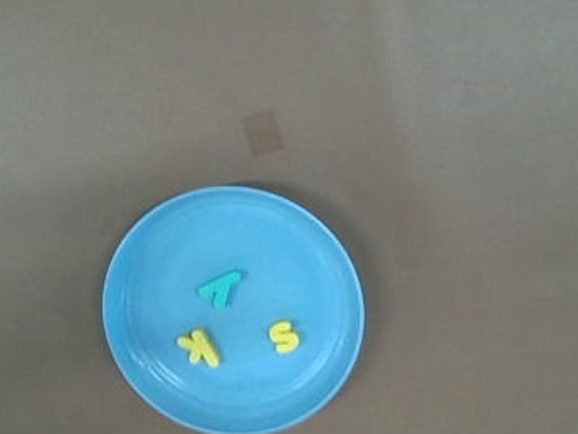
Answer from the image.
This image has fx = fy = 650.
- the spot at (306,424) z-depth: 52.4 cm.
- Euclidean the plate seen at (157,303)–the spot at (538,423): 31.9 cm.
- direct distance the spot at (306,424)–the spot at (259,381): 5.6 cm.
- the spot at (452,244) distance from lens: 49.3 cm.
